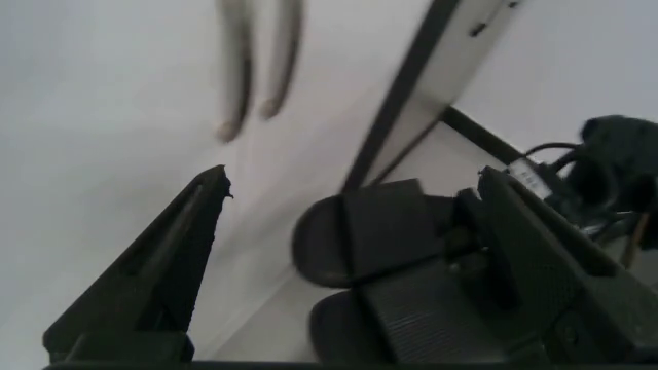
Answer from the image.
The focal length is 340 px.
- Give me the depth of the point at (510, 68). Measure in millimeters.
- Estimated at 1156 millimeters.
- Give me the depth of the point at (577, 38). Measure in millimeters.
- Estimated at 1020 millimeters.
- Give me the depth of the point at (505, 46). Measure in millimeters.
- Estimated at 1122 millimeters.
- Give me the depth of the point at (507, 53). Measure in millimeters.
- Estimated at 1132 millimeters.
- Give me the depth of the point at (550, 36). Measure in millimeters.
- Estimated at 1056 millimeters.
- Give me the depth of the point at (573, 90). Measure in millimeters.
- Estimated at 1125 millimeters.
